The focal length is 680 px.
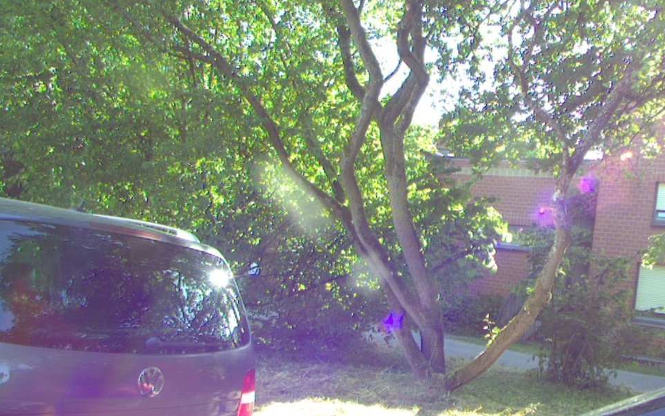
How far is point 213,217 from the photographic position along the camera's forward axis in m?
8.87

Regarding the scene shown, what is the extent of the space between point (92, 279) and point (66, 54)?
6566mm

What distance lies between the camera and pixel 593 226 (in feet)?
66.6

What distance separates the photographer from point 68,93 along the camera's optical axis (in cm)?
932

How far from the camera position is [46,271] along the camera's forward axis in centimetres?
277

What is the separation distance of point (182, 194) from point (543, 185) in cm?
1661

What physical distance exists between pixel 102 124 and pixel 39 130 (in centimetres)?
89

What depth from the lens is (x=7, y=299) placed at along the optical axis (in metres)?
2.69

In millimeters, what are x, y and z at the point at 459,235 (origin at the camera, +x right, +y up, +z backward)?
(1635, -323, -8654)

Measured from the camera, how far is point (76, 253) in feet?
9.42

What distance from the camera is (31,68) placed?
740cm

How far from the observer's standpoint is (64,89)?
368 inches

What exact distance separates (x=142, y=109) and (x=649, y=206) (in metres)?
14.8

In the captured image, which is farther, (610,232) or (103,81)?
(610,232)

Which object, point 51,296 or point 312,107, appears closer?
point 51,296

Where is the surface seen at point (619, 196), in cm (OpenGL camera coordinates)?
(829, 36, -1893)

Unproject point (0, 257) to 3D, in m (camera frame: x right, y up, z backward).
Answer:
(-1.16, -0.18, -2.67)

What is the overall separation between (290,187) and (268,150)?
5.33 ft

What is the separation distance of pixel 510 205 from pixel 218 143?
1601 cm

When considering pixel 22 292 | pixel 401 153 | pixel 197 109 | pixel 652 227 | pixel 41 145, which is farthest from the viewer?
pixel 652 227

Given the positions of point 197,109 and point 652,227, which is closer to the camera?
point 197,109

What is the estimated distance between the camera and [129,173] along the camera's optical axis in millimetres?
8365

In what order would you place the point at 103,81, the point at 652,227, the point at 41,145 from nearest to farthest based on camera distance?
the point at 41,145 < the point at 103,81 < the point at 652,227
